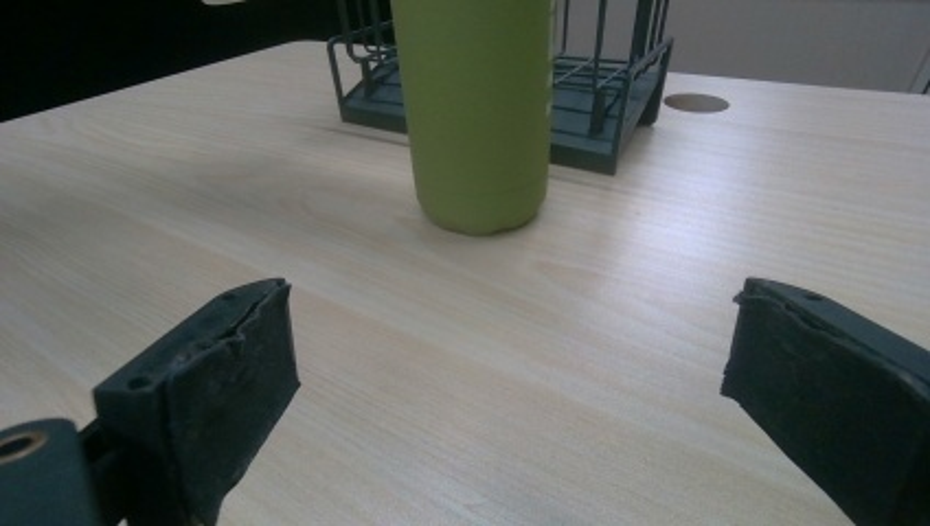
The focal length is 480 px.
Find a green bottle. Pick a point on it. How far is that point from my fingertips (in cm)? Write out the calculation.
Where the fingertips would meet: at (502, 290), depth ≈ 11.2 cm
Green bottle: at (472, 42), depth ≈ 19.2 cm
Ahead = object depth − fingertip depth = 19.2 − 11.2 = 8.0 cm
Right of the fingertips ≈ -0.5 cm
Down from the fingertips ≈ -9.6 cm
Distance = √(ahead² + right² + down²) = √(8.0² + (-0.5)² + (-9.6)²) = 12.5 cm
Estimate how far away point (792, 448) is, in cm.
7.8
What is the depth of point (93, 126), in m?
0.41
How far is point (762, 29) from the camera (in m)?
1.29
